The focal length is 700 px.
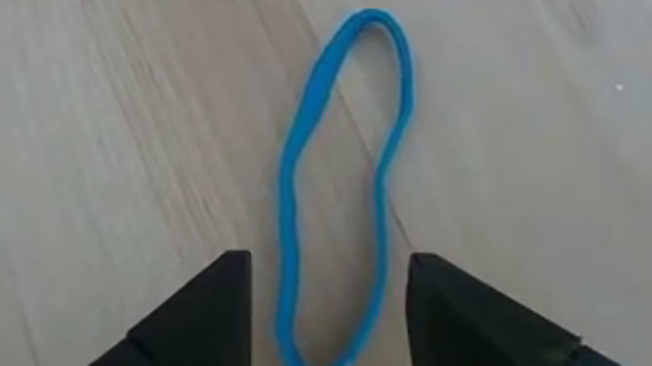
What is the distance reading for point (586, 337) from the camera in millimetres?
152

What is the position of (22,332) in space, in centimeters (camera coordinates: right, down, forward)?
(-6.5, 3.2, 14.4)

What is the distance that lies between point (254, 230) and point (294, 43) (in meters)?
0.044

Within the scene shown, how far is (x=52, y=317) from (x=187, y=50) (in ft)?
0.219

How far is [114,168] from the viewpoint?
0.152 metres

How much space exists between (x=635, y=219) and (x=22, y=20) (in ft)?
0.479

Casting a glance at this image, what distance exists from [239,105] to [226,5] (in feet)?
0.082

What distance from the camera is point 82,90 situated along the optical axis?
0.154 meters

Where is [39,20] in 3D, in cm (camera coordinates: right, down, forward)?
(-6.8, -3.8, 15.7)

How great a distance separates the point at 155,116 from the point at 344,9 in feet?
0.165

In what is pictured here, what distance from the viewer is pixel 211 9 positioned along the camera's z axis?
0.160 m

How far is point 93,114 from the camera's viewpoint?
153mm

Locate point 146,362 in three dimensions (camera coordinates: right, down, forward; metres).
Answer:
(-0.018, 0.018, 0.067)

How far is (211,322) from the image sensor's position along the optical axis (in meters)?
0.078

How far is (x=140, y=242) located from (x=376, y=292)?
52 mm

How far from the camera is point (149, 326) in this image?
0.076 meters

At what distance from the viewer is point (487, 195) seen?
156 millimetres

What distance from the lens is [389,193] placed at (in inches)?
6.09
